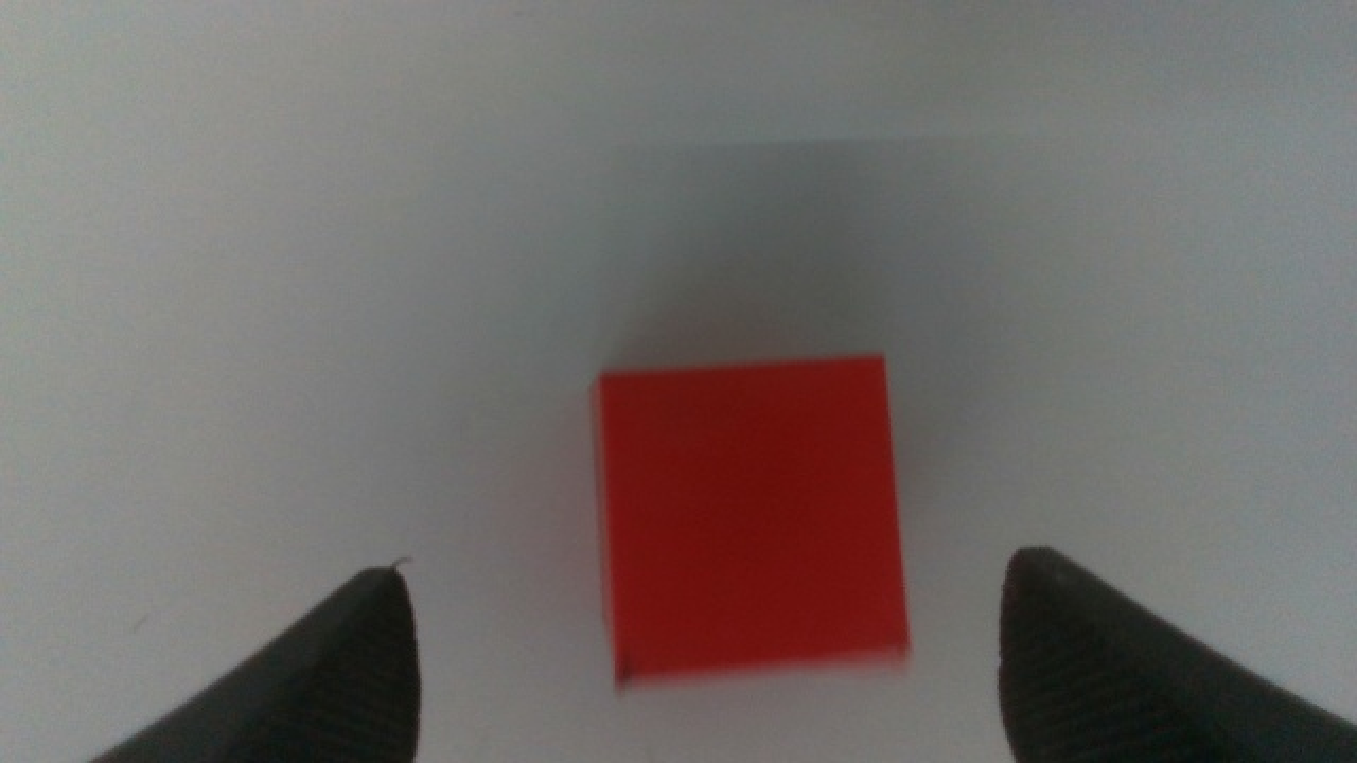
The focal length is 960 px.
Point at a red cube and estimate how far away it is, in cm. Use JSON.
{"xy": [747, 520], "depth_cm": 16.5}
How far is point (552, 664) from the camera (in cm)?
20.4
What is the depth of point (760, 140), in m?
0.22
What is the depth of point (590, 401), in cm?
20.6
